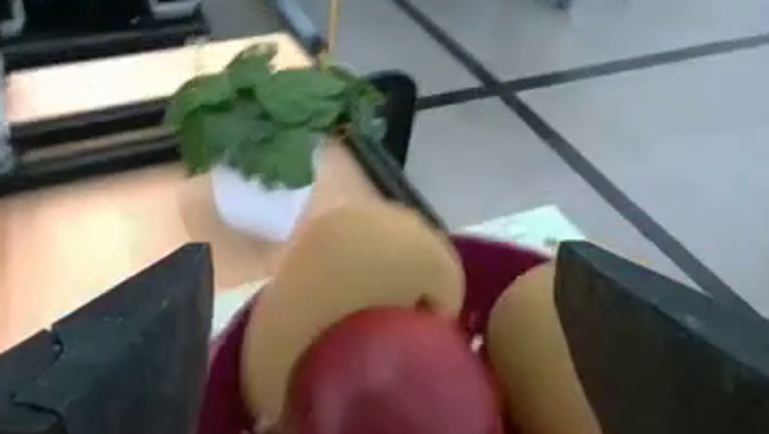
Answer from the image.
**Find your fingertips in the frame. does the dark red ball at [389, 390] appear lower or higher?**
In the frame, the dark red ball at [389, 390] appears lower than the fingertips.

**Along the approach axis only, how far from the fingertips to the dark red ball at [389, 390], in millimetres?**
In the gripper's forward direction, the gap from the tips to the dark red ball at [389, 390] measures 16mm.

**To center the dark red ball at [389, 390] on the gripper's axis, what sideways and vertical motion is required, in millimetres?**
The in-plane displacement from the gripper axis to the dark red ball at [389, 390] amounts to 4mm right and 36mm down.

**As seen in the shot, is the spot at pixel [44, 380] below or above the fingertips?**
The spot at pixel [44, 380] appears below the fingertips in the shot.

